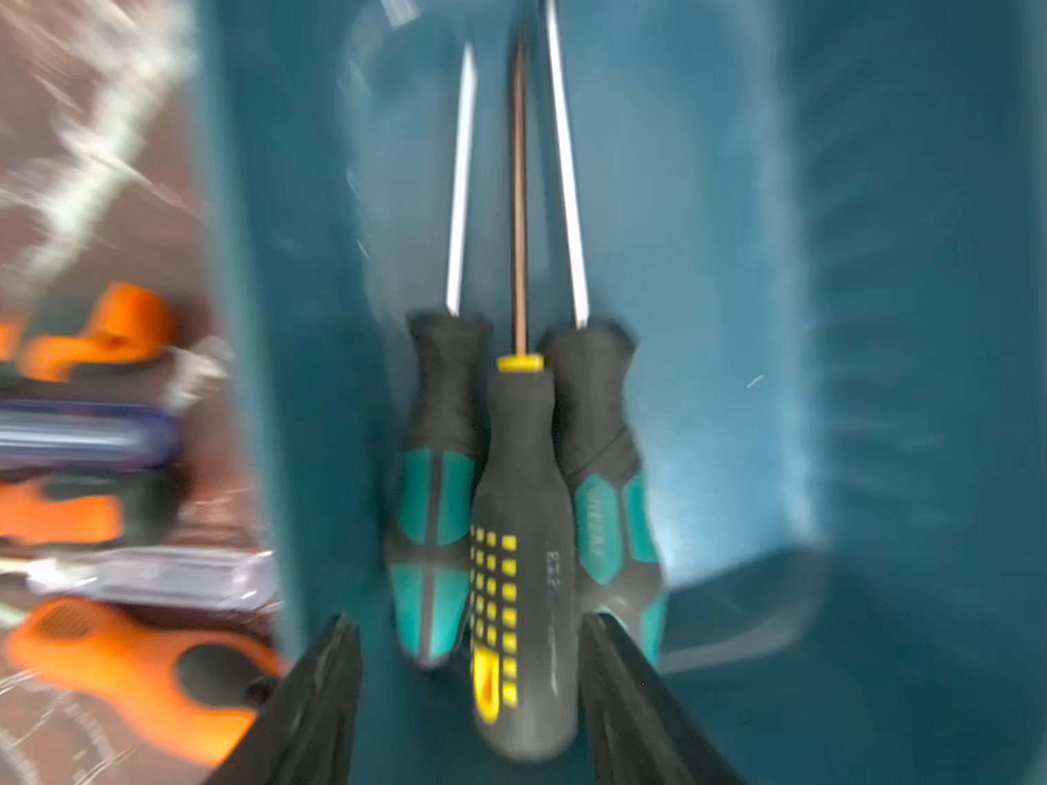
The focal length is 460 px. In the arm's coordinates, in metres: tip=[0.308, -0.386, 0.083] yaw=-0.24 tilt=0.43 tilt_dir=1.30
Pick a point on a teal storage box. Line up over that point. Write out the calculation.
Teal storage box: pixel (826, 163)
Going straight down, the gripper lands at: (467, 565)
Offset right in the picture ≈ 0.104 m
Offset up in the picture ≈ 0.105 m
Picture right, in the arm's axes = (cos(yaw), sin(yaw)) = (cos(-0.24), sin(-0.24)) = (0.971, -0.238)
Picture up, in the arm's axes = (-sin(yaw), cos(yaw)) = (0.238, 0.971)
Move = offset right × picture right + offset up × picture up = 0.104 × (0.971, -0.238) + 0.105 × (0.238, 0.971) = (0.126, 0.077) m
Goal = tip + move = (0.308, -0.386) + (0.126, 0.077) = (0.434, -0.309) m
Distance to move = √(0.126² + 0.077²) = 0.148 m
Lined up before moving (within 0.02 m)? 0.148 ≥ 0.02, so no
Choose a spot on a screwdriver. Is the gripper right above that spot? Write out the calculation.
Screwdriver: pixel (426, 540)
Going straight down, the gripper lands at: (467, 565)
Offset right in the picture ≈ -0.011 m
Offset up in the picture ≈ 0.004 m
Picture right, in the arm's axes = (cos(yaw), sin(yaw)) = (cos(-0.24), sin(-0.24)) = (0.971, -0.238)
Picture up, in the arm's axes = (-sin(yaw), cos(yaw)) = (0.238, 0.971)
Move = offset right × picture right + offset up × picture up = -0.011 × (0.971, -0.238) + 0.004 × (0.238, 0.971) = (-0.010, 0.007) m
Goal = tip + move = (0.308, -0.386) + (-0.010, 0.007) = (0.298, -0.379) m
Distance to move = √((-0.010)² + 0.007²) = 0.012 m
Lined up (within 0.02 m)? 0.012 < 0.02, so yes
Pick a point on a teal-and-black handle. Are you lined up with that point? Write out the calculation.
Teal-and-black handle: pixel (587, 356)
Going straight down, the gripper lands at: (467, 565)
Offset right in the picture ≈ 0.034 m
Offset up in the picture ≈ 0.053 m
Picture right, in the arm's axes = (cos(yaw), sin(yaw)) = (cos(-0.24), sin(-0.24)) = (0.971, -0.238)
Picture up, in the arm's axes = (-sin(yaw), cos(yaw)) = (0.238, 0.971)
Move = offset right × picture right + offset up × picture up = 0.034 × (0.971, -0.238) + 0.053 × (0.238, 0.971) = (0.046, 0.043) m
Goal = tip + move = (0.308, -0.386) + (0.046, 0.043) = (0.354, -0.343) m
Distance to move = √(0.046² + 0.043²) = 0.063 m
Lined up (within 0.02 m)? 0.063 ≥ 0.02, so no
